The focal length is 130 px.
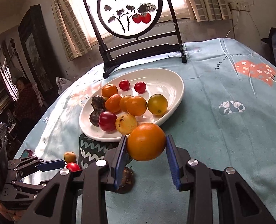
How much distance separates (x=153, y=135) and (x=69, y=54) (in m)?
1.302

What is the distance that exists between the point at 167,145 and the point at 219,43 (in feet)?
1.909

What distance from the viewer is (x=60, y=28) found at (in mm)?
911

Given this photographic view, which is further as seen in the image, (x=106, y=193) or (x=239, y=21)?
(x=239, y=21)

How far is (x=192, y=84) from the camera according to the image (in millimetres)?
286

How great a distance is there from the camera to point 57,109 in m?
0.460

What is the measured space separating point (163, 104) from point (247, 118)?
0.486ft

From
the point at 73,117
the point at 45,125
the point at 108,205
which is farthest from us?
the point at 45,125

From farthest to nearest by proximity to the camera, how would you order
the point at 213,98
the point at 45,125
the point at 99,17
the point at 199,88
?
the point at 99,17 > the point at 45,125 > the point at 199,88 > the point at 213,98

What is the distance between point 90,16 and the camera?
42.7 cm

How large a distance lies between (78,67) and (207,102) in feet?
5.133

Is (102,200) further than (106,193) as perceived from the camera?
No

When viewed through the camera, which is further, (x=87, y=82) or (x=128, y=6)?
(x=87, y=82)

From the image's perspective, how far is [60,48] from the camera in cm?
127.8

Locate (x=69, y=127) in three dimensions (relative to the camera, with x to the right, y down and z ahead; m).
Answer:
(-0.199, 0.046, 0.333)

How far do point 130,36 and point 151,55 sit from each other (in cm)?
12.4

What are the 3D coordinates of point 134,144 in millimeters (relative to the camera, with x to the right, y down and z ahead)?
(-3, 28, 108)

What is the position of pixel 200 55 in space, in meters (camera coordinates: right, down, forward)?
(0.228, -0.206, 0.396)

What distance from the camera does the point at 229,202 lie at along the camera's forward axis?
40mm

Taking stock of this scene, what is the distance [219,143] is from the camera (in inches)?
6.16

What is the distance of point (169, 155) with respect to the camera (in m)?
0.096

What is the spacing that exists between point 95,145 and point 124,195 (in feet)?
0.408

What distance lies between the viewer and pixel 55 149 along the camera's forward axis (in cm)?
28.1
